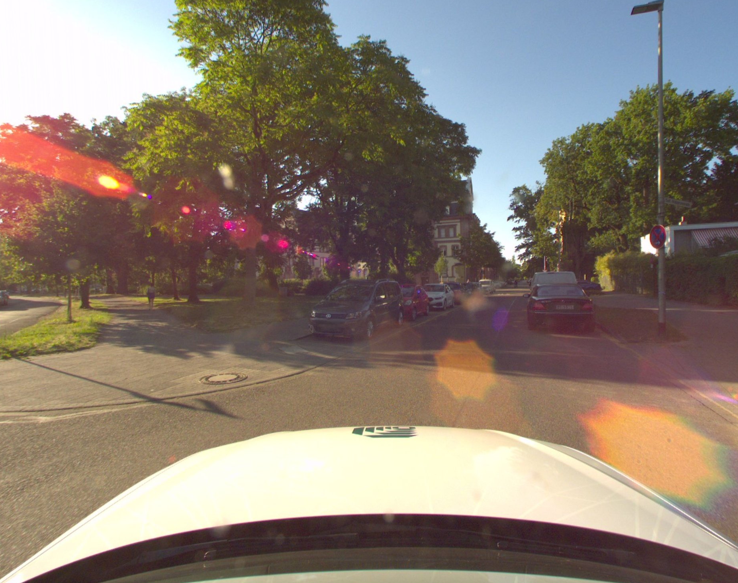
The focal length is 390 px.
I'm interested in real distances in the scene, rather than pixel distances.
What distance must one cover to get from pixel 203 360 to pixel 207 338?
2866 millimetres

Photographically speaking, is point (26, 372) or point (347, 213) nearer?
point (26, 372)

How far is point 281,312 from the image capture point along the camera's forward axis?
17299 millimetres

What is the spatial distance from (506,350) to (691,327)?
720cm

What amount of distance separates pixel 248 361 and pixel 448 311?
14.0 meters

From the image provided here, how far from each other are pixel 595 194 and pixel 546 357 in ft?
174

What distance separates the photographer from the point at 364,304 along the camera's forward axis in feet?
35.3

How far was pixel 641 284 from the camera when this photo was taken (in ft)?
91.3

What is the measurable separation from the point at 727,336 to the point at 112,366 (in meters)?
14.2

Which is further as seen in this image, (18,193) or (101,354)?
(18,193)

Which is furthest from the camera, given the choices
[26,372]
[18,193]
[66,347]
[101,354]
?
[18,193]

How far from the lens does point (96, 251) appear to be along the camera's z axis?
17462mm

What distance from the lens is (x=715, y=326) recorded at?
36.6ft

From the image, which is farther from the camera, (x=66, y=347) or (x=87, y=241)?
(x=87, y=241)

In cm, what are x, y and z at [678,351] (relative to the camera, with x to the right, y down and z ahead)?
(636, 122, 781)

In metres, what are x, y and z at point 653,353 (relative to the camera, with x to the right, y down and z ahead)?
(5.80, 1.25, 7.77)

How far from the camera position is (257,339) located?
10.6 meters

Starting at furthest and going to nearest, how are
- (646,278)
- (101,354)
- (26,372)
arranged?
(646,278) → (101,354) → (26,372)

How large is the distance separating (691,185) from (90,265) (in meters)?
58.0

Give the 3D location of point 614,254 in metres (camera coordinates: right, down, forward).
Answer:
(27.63, -4.17, 42.67)

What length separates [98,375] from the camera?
7.39 metres

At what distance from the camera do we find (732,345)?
8.18 meters

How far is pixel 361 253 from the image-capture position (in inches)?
1140
